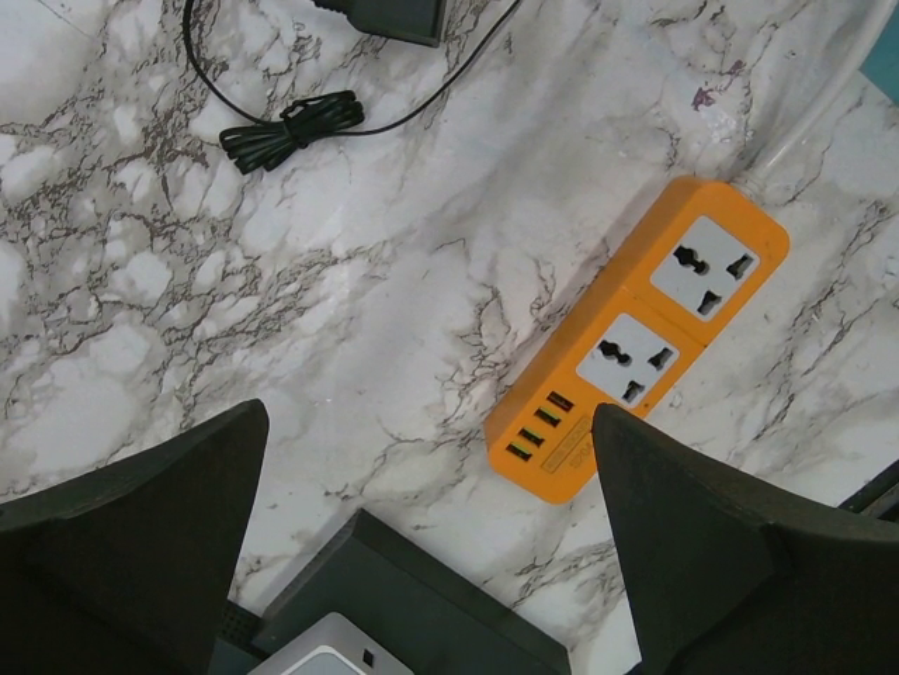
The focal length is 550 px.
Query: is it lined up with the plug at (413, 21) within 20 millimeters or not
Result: No.
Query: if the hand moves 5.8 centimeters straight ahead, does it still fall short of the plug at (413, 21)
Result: Yes.
